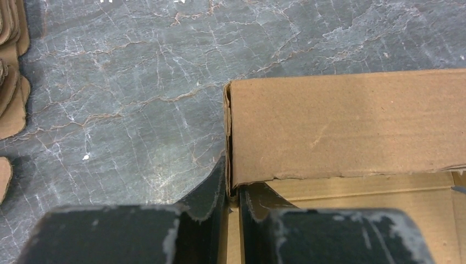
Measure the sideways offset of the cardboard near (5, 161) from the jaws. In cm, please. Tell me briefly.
For the cardboard near (5, 161): 16.0 cm left.
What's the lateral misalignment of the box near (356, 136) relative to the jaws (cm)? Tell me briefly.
5.2 cm right.
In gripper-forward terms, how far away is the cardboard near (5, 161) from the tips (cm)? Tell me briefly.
Approx. 1.0 cm.
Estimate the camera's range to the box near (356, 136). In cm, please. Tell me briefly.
The camera is 9.9 cm from the box near (356, 136).
